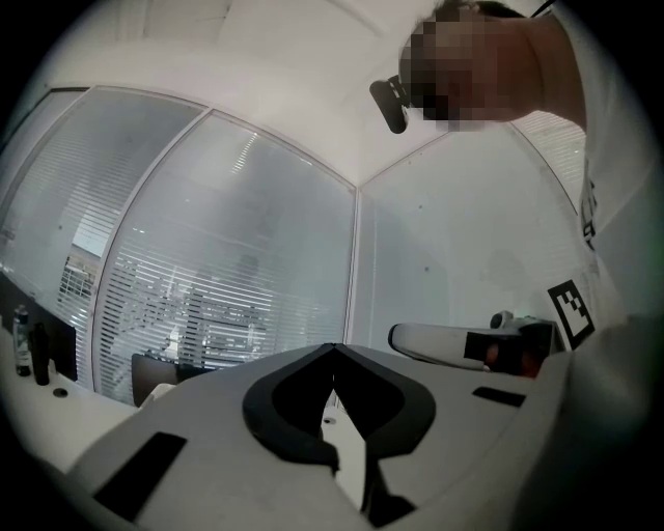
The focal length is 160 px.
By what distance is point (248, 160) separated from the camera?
0.745 metres

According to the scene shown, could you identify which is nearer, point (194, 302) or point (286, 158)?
point (194, 302)

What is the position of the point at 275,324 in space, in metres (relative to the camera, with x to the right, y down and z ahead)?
(-0.277, 0.277, 0.701)

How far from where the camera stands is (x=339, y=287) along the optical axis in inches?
38.53

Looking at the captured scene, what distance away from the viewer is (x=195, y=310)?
50.1cm

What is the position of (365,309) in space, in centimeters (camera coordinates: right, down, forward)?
(19.3, 25.7, 90.2)

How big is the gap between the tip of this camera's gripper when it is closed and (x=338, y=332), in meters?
0.874

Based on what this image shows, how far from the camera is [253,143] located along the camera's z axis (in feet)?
2.540

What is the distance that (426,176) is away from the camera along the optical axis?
0.775 metres

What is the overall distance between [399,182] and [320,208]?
574mm

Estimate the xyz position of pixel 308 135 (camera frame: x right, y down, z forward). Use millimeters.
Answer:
(-193, -1035, 1013)

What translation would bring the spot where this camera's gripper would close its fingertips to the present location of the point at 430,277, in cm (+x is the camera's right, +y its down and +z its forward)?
(43.4, -0.3, 53.7)

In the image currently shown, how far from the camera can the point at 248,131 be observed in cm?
76.1

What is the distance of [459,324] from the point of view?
49.5cm

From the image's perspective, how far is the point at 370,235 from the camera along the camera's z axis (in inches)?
40.84

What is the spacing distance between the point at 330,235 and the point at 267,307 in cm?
58.7

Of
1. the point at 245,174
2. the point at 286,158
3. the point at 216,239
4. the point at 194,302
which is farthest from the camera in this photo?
the point at 286,158

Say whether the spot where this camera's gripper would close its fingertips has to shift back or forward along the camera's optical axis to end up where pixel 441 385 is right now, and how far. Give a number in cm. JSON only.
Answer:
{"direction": "back", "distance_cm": 6.2}

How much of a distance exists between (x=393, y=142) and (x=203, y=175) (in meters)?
1.310

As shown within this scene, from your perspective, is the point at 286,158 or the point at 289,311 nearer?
the point at 289,311

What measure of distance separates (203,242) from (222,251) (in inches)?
3.67

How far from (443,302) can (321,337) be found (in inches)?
25.27

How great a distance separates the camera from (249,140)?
75.9 cm

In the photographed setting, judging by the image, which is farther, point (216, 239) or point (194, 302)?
point (216, 239)

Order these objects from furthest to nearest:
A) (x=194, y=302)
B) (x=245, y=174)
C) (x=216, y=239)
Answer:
(x=245, y=174), (x=216, y=239), (x=194, y=302)

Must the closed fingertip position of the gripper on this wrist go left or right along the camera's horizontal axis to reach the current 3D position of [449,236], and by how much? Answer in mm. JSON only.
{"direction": "right", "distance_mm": 524}

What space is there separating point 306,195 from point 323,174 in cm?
29.0
